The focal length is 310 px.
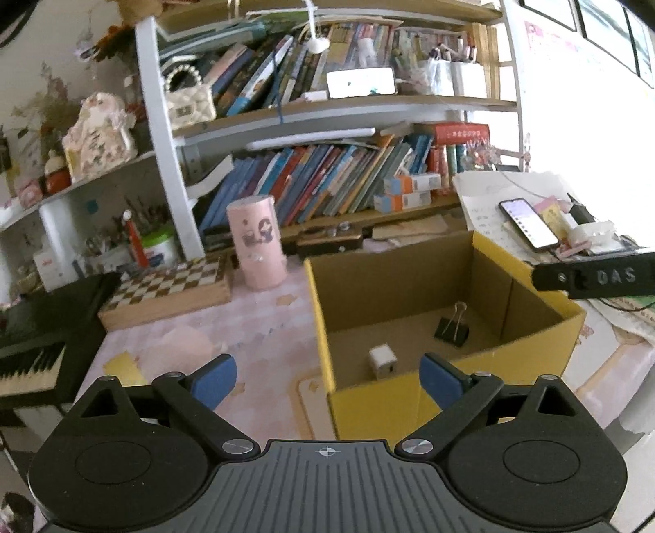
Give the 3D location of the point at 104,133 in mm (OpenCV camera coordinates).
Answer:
(-465, -306, 449)

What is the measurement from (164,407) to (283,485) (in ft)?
0.167

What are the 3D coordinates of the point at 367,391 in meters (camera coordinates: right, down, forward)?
(0.025, 0.072, 0.192)

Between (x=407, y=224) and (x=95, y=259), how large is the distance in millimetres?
858

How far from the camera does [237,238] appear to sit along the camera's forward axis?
1.717 ft

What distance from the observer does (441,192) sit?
0.761m

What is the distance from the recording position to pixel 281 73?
583mm

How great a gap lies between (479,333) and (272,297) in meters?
0.346

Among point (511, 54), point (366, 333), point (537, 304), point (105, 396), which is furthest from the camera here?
point (511, 54)

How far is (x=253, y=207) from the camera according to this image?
49.6 centimetres

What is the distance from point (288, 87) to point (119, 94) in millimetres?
459

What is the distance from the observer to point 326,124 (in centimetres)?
73.6

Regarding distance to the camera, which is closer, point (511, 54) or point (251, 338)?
point (251, 338)

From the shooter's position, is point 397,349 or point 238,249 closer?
point 397,349

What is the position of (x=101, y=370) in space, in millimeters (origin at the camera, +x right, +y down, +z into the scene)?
(-386, 150, 397)

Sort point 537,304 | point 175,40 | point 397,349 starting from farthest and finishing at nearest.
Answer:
point 175,40, point 397,349, point 537,304

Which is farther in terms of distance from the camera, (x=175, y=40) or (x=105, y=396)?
(x=175, y=40)

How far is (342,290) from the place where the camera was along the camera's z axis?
0.396 m

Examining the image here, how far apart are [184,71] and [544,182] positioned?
876 mm

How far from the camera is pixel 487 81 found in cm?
65.5

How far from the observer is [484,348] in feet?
1.142

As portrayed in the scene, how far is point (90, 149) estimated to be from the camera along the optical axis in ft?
1.475

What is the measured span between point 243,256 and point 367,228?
1.075 feet
